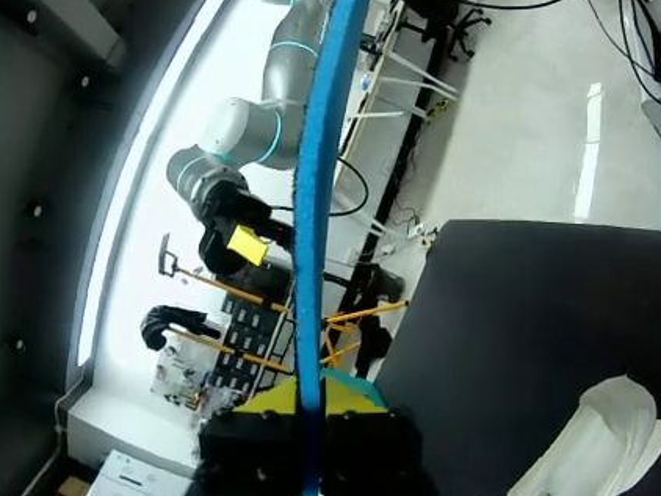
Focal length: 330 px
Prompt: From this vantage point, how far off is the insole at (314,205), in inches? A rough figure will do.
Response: 3 inches.

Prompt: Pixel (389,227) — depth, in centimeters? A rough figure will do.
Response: 321 centimeters.

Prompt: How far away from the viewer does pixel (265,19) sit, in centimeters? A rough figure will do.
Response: 280 centimeters.

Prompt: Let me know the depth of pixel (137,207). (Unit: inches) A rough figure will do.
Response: 110 inches.

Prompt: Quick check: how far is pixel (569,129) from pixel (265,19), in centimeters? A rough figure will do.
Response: 300 centimeters.

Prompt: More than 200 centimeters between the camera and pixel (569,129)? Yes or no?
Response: No.

